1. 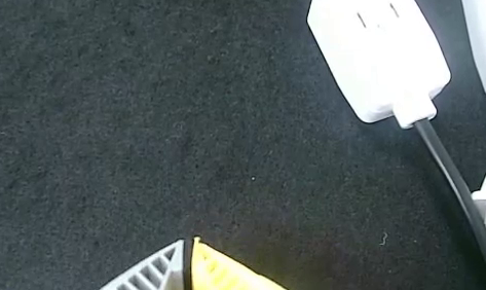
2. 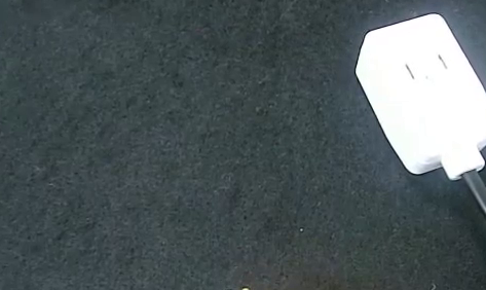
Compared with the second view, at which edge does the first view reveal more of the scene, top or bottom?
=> bottom
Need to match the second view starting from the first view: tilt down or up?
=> up
